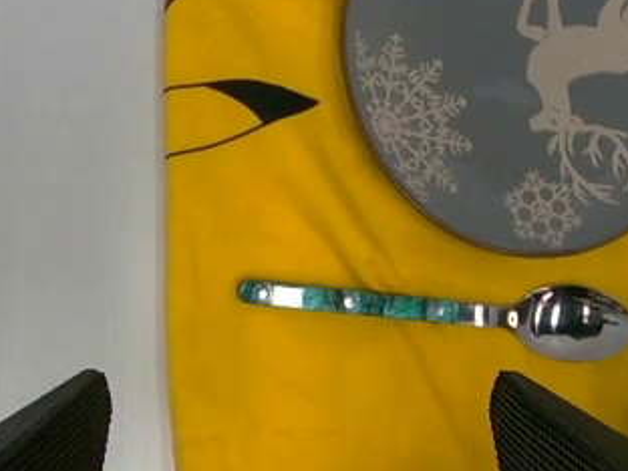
Input: the depth at pixel column 310, row 357?
Output: Looking through the camera, pixel column 310, row 357 is about 400 mm away.
Input: So is pixel column 451, row 312 further from the camera than 800 mm, would you say?
Output: No
Input: For this image, determine the depth of pixel column 401, row 59.
Output: Measured from the camera, pixel column 401, row 59 is 415 mm away.
Input: Distance of pixel column 399, row 437 from the lens?
Output: Pixel column 399, row 437 has a depth from the camera of 404 mm.
